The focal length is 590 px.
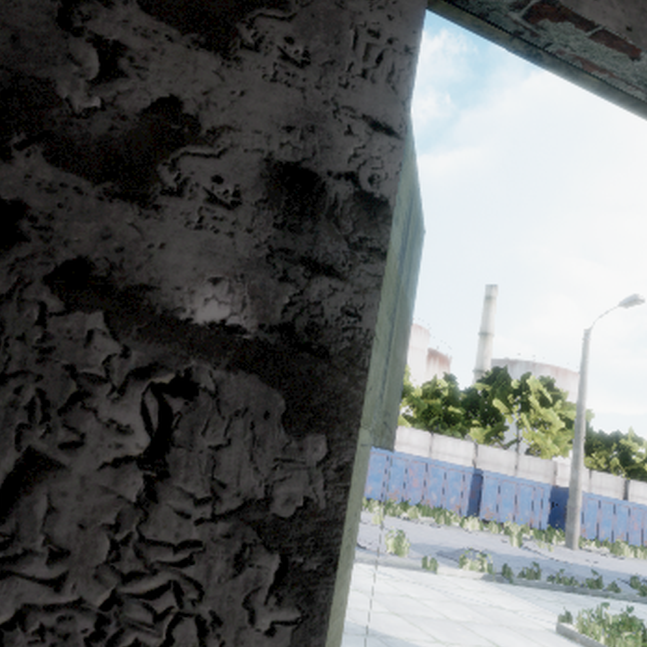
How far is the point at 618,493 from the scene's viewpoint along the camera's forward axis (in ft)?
137

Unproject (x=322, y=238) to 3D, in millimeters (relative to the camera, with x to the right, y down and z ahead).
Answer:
(-11, -259, 1783)

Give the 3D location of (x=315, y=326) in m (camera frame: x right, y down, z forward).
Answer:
(-0.03, 0.00, 1.75)

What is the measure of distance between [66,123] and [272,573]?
1304 mm

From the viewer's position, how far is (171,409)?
1531 mm

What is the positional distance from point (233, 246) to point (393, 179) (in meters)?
0.60

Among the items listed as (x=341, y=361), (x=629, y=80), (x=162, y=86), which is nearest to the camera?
(x=162, y=86)

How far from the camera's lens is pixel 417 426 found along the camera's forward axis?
138 ft

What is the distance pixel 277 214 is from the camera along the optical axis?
172 cm

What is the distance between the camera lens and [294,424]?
1.69m

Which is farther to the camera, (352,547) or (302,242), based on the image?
(352,547)

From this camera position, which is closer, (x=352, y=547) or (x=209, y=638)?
(x=209, y=638)

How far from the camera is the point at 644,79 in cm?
278

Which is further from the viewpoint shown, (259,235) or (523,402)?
(523,402)

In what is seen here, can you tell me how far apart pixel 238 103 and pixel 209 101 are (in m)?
0.09

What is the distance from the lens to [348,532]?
9.77 ft

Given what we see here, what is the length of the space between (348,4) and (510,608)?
11699mm

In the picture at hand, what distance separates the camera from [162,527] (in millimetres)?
1500

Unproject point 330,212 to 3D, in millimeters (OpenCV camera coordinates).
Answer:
(11, -341, 1801)

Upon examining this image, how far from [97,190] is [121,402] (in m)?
0.55

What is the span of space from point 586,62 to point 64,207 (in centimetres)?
238

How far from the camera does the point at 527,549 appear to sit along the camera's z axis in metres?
22.1

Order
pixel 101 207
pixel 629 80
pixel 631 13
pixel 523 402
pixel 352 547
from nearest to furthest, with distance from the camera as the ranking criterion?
pixel 101 207 < pixel 631 13 < pixel 629 80 < pixel 352 547 < pixel 523 402
